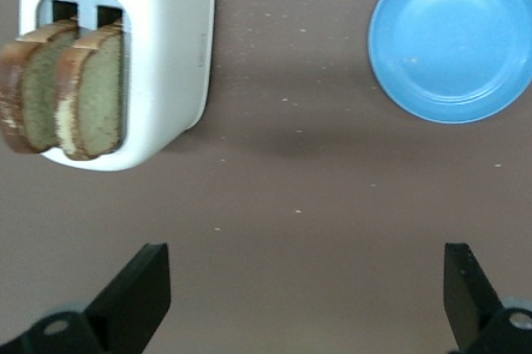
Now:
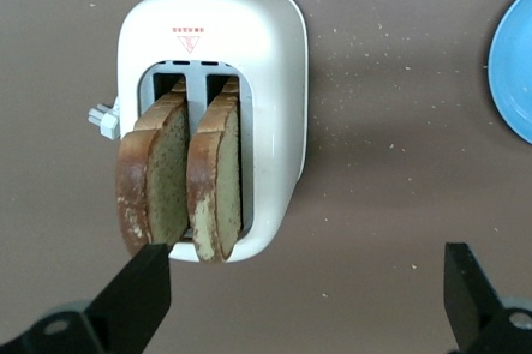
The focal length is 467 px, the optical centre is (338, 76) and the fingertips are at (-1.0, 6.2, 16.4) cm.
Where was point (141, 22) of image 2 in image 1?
out of view
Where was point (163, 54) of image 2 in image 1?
out of view
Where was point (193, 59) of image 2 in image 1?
out of view
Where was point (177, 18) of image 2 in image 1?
out of view
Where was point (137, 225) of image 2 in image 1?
[10, 116]
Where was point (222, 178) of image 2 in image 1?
[91, 89]
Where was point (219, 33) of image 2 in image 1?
out of view
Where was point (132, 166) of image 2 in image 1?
[10, 67]
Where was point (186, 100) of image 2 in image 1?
[78, 25]
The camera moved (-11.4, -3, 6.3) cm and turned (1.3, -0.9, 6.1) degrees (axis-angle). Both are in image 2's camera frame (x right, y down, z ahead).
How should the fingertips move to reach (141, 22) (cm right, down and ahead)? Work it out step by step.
Match in image 1: out of view, so can't triangulate
Estimated depth ≈ 34.1 cm
Right of the camera = (x − centre x) × depth ÷ focal length = (141 − 338) × 34.1 ÷ 467 = -14.4 cm
Down from the camera = (y − centre y) × depth ÷ focal length = (22 − 76) × 34.1 ÷ 467 = -3.9 cm
Offset = (right, down, depth) − fingertips = (-14.4, -3.9, 34.1) − (-1.0, 6.2, 16.4) = (-13.4, -10.1, 17.7) cm
Between the fingers? no
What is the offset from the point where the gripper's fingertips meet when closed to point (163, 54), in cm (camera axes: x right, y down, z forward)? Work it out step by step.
Match in image 1: out of view, so can't triangulate
Estimated depth ≈ 34.4 cm
Right of the camera = (x − centre x) × depth ÷ focal length = (163 − 338) × 34.4 ÷ 467 = -12.9 cm
Down from the camera = (y − centre y) × depth ÷ focal length = (54 − 76) × 34.4 ÷ 467 = -1.6 cm
Offset = (right, down, depth) − fingertips = (-12.9, -1.6, 34.4) − (-1.0, 6.2, 16.4) = (-11.9, -7.8, 18.0) cm
Between the fingers? no
